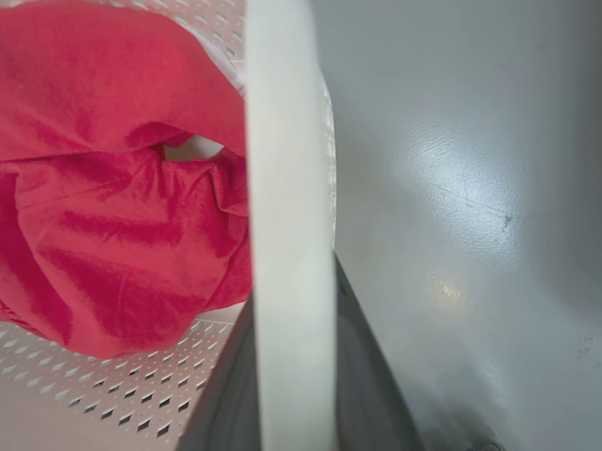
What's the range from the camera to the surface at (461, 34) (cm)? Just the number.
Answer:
25.1
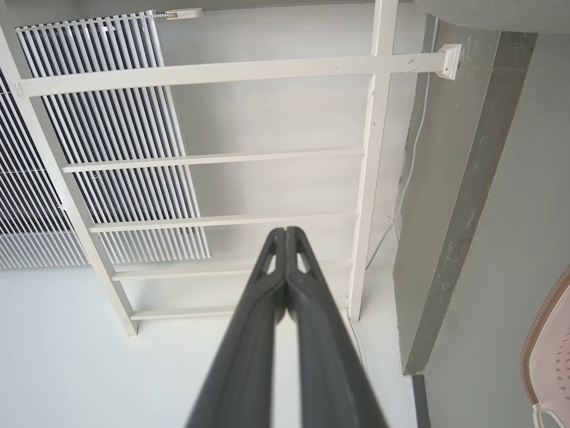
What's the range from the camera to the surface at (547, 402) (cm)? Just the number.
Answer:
39.7
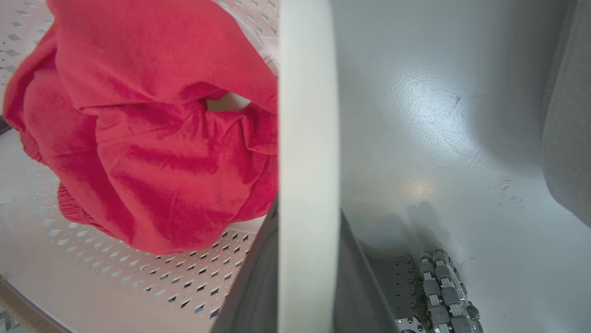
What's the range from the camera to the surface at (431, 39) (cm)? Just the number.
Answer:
30.1
